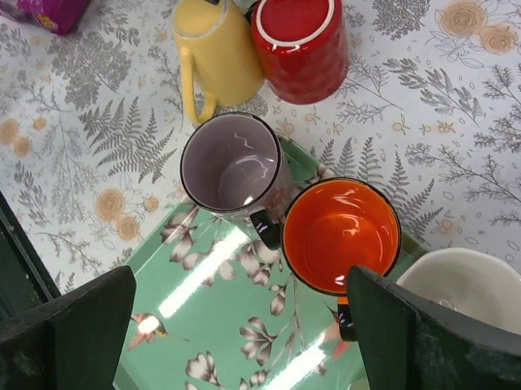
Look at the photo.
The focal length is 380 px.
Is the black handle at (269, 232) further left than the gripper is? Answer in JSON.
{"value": false}

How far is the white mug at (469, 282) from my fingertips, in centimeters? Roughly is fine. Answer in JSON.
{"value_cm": 18}

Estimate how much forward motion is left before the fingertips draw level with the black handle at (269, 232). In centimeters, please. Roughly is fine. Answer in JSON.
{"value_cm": 11}

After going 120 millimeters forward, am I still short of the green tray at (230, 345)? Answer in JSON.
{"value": false}

